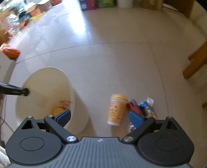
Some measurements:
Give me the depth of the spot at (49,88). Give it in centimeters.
35.1 centimeters
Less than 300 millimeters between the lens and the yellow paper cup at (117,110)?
nope
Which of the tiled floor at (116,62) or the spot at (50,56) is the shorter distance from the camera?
the tiled floor at (116,62)
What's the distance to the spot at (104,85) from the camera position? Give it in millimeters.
533 millimeters
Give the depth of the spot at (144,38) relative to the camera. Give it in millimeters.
649 millimeters
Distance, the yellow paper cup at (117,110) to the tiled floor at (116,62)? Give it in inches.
12.4 inches
